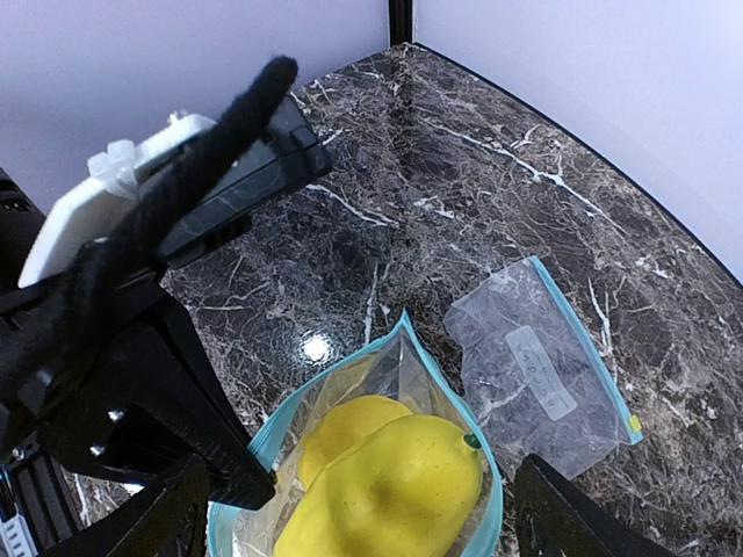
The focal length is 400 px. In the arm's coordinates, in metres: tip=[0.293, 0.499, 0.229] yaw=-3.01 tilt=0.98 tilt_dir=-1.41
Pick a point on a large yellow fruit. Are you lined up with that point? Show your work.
Large yellow fruit: at (389, 487)
Going straight down, the gripper lands at: (367, 484)
Error right in the picture ≈ 0.007 m
Error up in the picture ≈ -0.001 m
Picture right, in the arm's axes = (cos(yaw), sin(yaw)) = (cos(-3.01), sin(-3.01)) = (-0.991, -0.131)
Picture up, in the arm's axes = (-sin(yaw), cos(yaw)) = (0.131, -0.991)
Move = error right · picture right + error up · picture up = 0.007 · (-0.991, -0.131) + (-0.001) · (0.131, -0.991) = (-0.007, 0.000) m
Target = tip + move = (0.293, 0.499) + (-0.007, 0.000) = (0.286, 0.499) m
Length of the move = √((-0.007)² + 0.000²) = 0.007 m
Lined up (within 0.02 m)? 0.007 < 0.02, so yes
